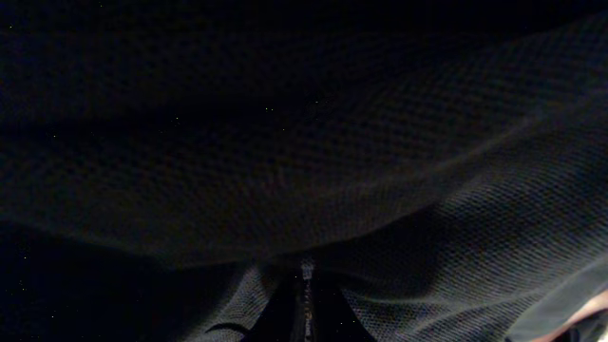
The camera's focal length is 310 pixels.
how much to nudge the hand left or right for the fabric at pixel (239, 141)
Roughly is fine.
12 mm to the left
Operator here: in the gripper camera, should I jog up or down to aim at the fabric at pixel (239, 141)?
Up
